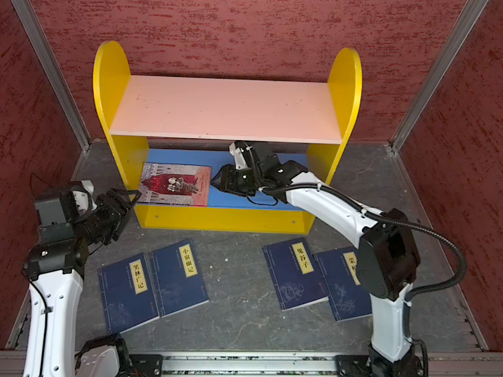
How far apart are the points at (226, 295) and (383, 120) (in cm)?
84.2
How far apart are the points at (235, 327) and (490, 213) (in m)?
0.714
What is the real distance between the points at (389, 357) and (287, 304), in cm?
27.0
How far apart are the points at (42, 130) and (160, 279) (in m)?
0.577
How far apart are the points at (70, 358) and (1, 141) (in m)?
0.608
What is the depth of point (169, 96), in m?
0.763
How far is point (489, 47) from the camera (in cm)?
84.3
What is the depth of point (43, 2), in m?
0.879
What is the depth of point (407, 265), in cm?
53.7
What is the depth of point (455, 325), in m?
0.835
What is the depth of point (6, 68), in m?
0.829
